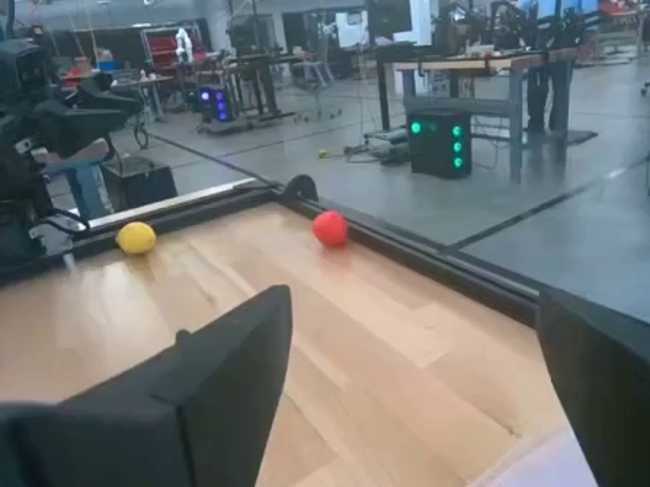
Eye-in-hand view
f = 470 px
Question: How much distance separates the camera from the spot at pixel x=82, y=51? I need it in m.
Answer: Roughly 4.64 m from the viewpoint.

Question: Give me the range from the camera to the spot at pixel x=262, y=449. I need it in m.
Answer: The depth is 0.09 m.

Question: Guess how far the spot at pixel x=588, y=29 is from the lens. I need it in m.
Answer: Depth: 3.07 m.

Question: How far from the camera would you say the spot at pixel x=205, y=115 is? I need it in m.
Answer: It's 5.01 m away.

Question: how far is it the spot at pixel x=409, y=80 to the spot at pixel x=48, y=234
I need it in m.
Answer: Close to 3.25 m.

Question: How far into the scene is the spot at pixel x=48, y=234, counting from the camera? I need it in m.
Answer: I'd say 0.71 m.

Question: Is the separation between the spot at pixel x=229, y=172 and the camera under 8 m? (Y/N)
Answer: Y

